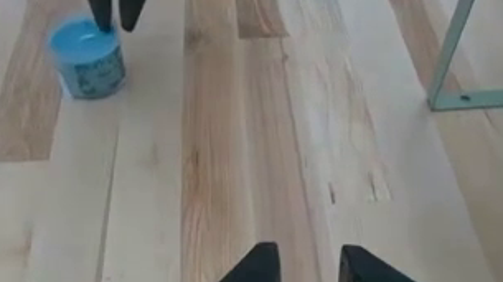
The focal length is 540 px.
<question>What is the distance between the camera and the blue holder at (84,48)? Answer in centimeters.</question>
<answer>Approximately 36 centimeters</answer>
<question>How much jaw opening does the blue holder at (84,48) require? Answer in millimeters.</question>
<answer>Approximately 42 millimeters</answer>
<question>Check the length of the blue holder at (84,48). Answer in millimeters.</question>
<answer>Approximately 60 millimeters</answer>
